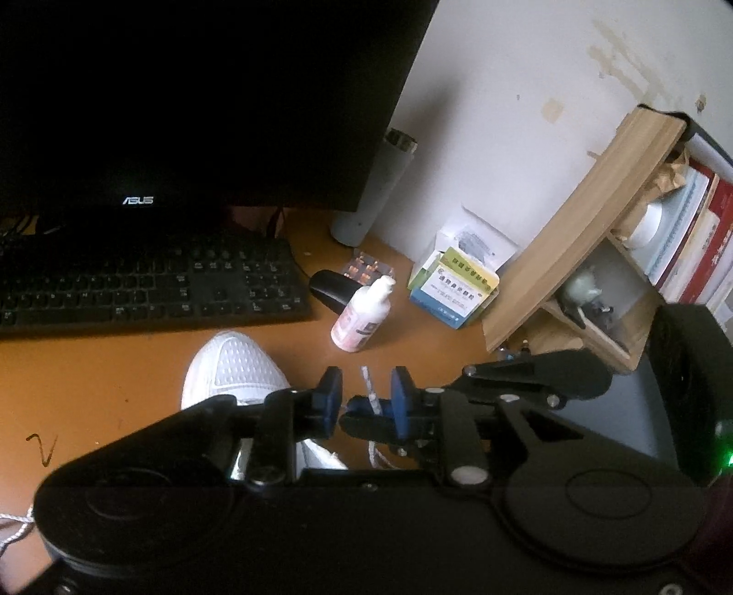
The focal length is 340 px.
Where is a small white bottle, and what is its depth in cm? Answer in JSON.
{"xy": [367, 308], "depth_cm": 37.8}
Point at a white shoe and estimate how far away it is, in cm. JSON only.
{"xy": [232, 366], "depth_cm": 25.8}
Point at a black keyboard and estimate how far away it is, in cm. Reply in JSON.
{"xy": [100, 283], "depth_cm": 26.8}
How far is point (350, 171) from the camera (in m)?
0.393
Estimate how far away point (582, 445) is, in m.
0.061
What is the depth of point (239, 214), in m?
0.473
